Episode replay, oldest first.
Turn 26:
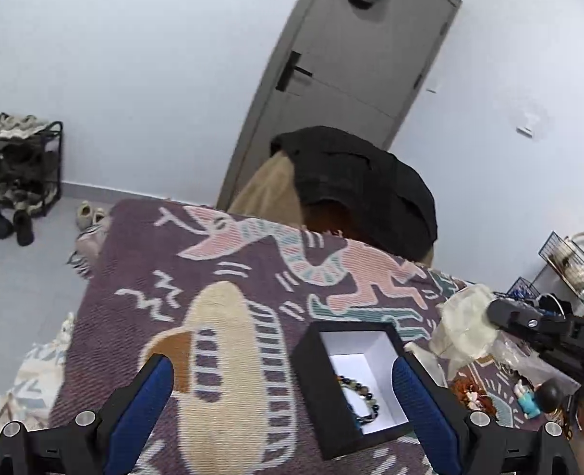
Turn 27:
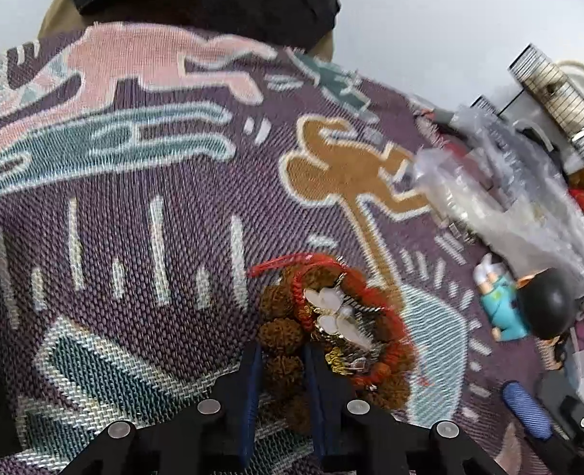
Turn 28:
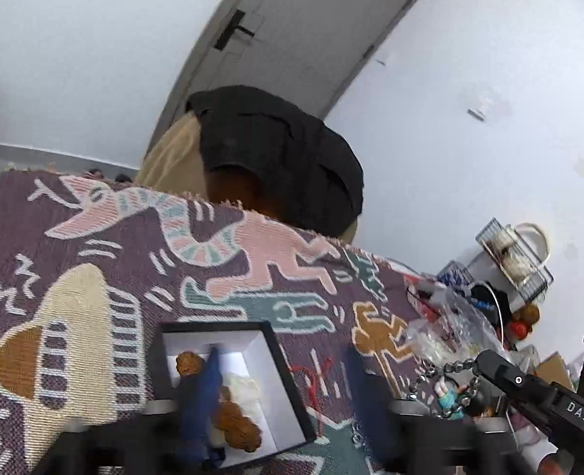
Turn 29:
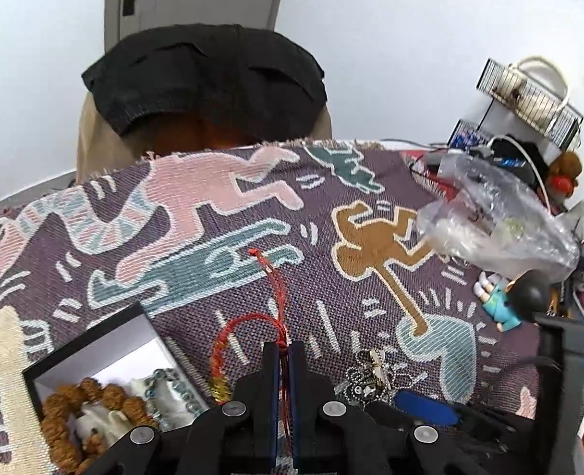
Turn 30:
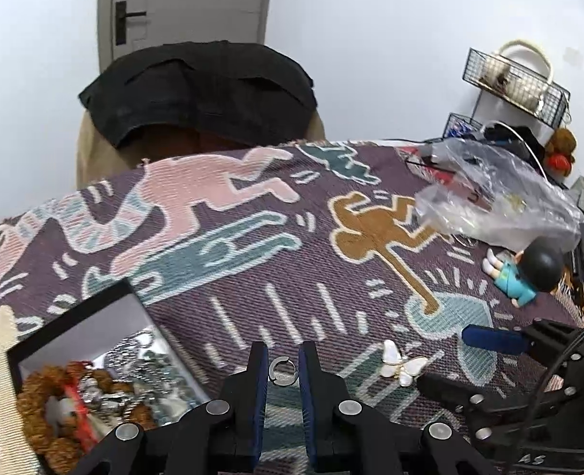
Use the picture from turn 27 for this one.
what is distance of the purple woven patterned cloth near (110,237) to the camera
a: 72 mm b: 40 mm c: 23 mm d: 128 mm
d

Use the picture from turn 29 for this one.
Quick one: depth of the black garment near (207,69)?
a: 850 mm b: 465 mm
b

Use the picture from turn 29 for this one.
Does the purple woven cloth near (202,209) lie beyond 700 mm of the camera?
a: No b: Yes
a

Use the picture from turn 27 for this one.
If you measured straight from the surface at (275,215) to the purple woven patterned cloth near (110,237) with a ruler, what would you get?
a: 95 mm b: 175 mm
a

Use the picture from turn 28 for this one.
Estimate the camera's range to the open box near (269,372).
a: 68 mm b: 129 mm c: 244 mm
c

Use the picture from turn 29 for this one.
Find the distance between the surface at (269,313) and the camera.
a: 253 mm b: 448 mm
a

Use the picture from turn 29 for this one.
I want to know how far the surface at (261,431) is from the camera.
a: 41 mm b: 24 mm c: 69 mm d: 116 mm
c

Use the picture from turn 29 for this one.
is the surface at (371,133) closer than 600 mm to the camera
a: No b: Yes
a

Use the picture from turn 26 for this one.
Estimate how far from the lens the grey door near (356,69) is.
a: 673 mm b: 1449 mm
b

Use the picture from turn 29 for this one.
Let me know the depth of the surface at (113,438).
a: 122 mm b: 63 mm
a

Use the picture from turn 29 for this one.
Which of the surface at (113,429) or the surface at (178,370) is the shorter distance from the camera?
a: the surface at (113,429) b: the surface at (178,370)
a

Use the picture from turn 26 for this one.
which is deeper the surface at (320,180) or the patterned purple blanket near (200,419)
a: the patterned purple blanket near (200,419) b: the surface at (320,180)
b

